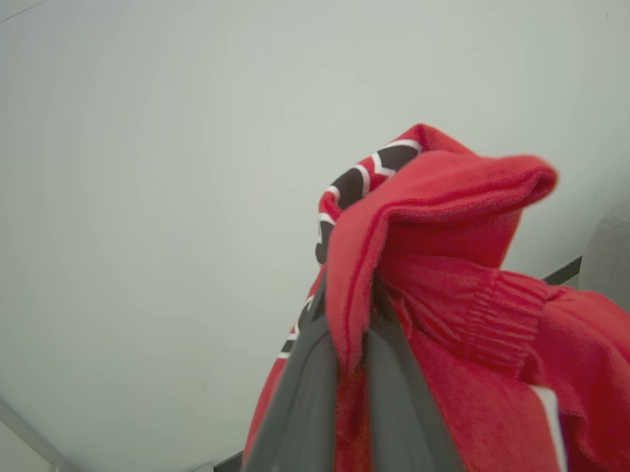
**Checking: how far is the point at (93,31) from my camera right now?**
491 millimetres

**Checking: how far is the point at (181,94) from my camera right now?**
526 millimetres

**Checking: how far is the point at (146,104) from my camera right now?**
522 millimetres

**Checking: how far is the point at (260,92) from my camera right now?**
543 millimetres

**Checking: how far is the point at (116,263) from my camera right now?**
562 millimetres

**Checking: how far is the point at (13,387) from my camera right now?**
571 millimetres

